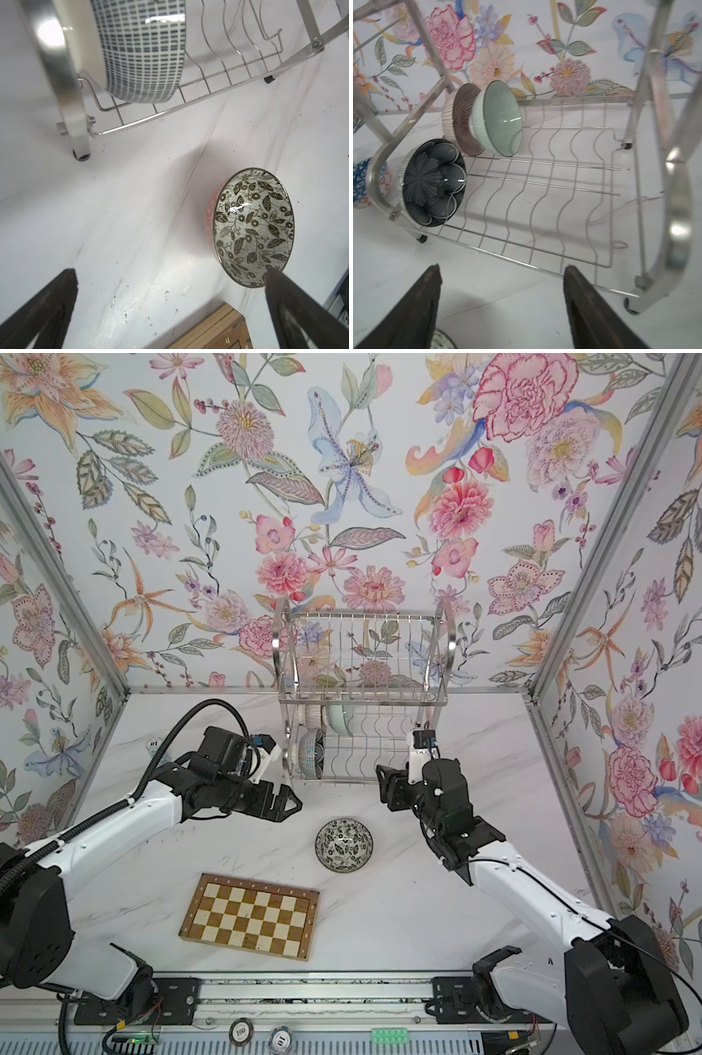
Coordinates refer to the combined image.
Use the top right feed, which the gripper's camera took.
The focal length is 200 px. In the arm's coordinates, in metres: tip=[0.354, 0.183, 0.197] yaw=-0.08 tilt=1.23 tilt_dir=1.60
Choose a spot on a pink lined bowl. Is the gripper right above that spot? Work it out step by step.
Pink lined bowl: pixel (460, 120)
Going straight down, the gripper lands at: (540, 323)
Offset right in the image ≈ -0.078 m
Offset up in the image ≈ 0.231 m
Image right, in the arm's axes = (cos(yaw), sin(yaw)) = (cos(-0.08), sin(-0.08)) = (0.997, -0.080)
Image up, in the arm's axes = (-sin(yaw), cos(yaw)) = (0.080, 0.997)
Move = offset right × image right + offset up × image up = -0.078 × (0.997, -0.080) + 0.231 × (0.080, 0.997) = (-0.059, 0.237) m
Goal = tip + move = (0.354, 0.183) + (-0.059, 0.237) = (0.295, 0.420) m
Distance to move = √((-0.059)² + 0.237²) = 0.244 m
Lined up (within 0.02 m)? 0.244 ≥ 0.02, so no
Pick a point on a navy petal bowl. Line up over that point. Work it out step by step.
Navy petal bowl: pixel (434, 184)
Going straight down, the gripper lands at: (540, 323)
Offset right in the image ≈ -0.138 m
Offset up in the image ≈ 0.167 m
Image right, in the arm's axes = (cos(yaw), sin(yaw)) = (cos(-0.08), sin(-0.08)) = (0.997, -0.080)
Image up, in the arm's axes = (-sin(yaw), cos(yaw)) = (0.080, 0.997)
Move = offset right × image right + offset up × image up = -0.138 × (0.997, -0.080) + 0.167 × (0.080, 0.997) = (-0.124, 0.178) m
Goal = tip + move = (0.354, 0.183) + (-0.124, 0.178) = (0.230, 0.361) m
Distance to move = √((-0.124)² + 0.178²) = 0.217 m
Lined up to begin with (within 0.02 m)? 0.217 ≥ 0.02, so no
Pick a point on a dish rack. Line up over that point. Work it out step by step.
Dish rack: pixel (677, 211)
Going straight down, the gripper lands at: (540, 323)
Offset right in the image ≈ 0.110 m
Offset up in the image ≈ 0.037 m
Image right, in the arm's axes = (cos(yaw), sin(yaw)) = (cos(-0.08), sin(-0.08)) = (0.997, -0.080)
Image up, in the arm's axes = (-sin(yaw), cos(yaw)) = (0.080, 0.997)
Move = offset right × image right + offset up × image up = 0.110 × (0.997, -0.080) + 0.037 × (0.080, 0.997) = (0.113, 0.028) m
Goal = tip + move = (0.354, 0.183) + (0.113, 0.028) = (0.467, 0.211) m
Distance to move = √(0.113² + 0.028²) = 0.116 m
Lined up to begin with (within 0.02 m)? 0.116 ≥ 0.02, so no
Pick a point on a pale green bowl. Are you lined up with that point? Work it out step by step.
Pale green bowl: pixel (499, 118)
Going straight down, the gripper lands at: (540, 323)
Offset right in the image ≈ -0.023 m
Offset up in the image ≈ 0.267 m
Image right, in the arm's axes = (cos(yaw), sin(yaw)) = (cos(-0.08), sin(-0.08)) = (0.997, -0.080)
Image up, in the arm's axes = (-sin(yaw), cos(yaw)) = (0.080, 0.997)
Move = offset right × image right + offset up × image up = -0.023 × (0.997, -0.080) + 0.267 × (0.080, 0.997) = (-0.002, 0.268) m
Goal = tip + move = (0.354, 0.183) + (-0.002, 0.268) = (0.352, 0.451) m
Distance to move = √((-0.002)² + 0.268²) = 0.268 m
Lined up (within 0.02 m)? 0.268 ≥ 0.02, so no
